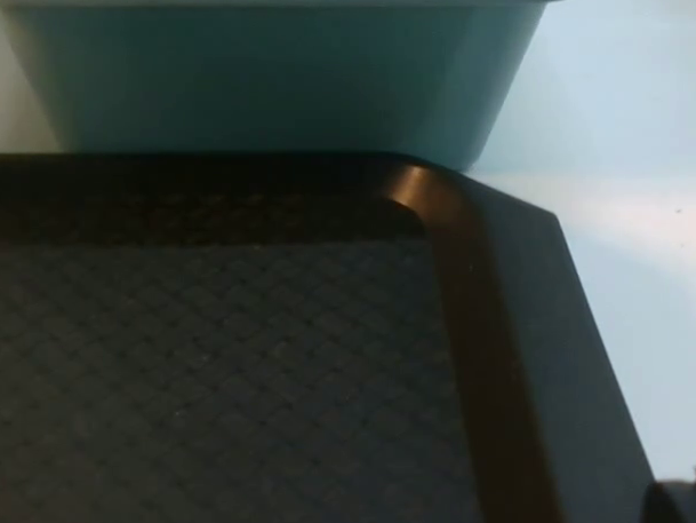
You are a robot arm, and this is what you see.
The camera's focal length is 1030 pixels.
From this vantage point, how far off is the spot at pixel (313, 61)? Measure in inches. Estimated at 14.9 inches.
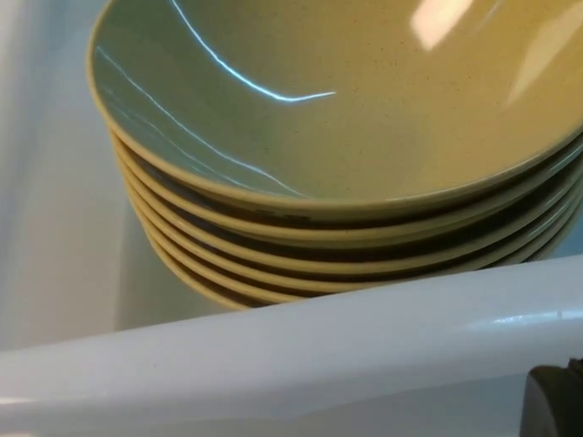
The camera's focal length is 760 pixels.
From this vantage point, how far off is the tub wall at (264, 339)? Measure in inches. Estimated at 8.9 inches.
